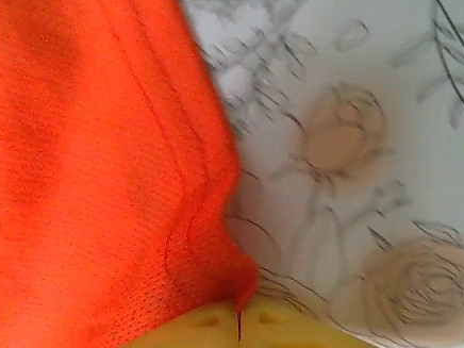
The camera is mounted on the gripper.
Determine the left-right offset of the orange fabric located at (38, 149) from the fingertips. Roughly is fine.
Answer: Should be 2 inches to the left.
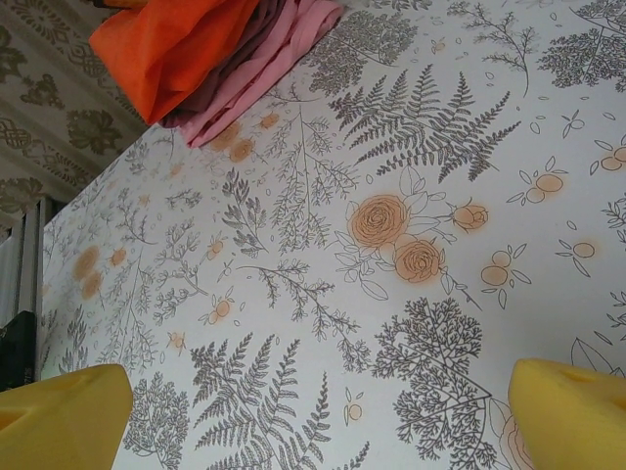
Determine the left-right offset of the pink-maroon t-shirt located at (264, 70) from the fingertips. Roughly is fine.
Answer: Should be 2 inches to the left.
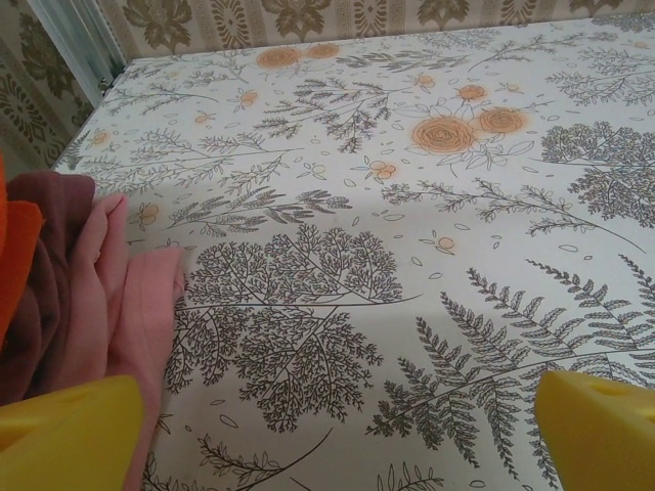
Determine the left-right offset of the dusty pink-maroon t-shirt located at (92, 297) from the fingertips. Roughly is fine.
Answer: Should be 4 inches to the left.
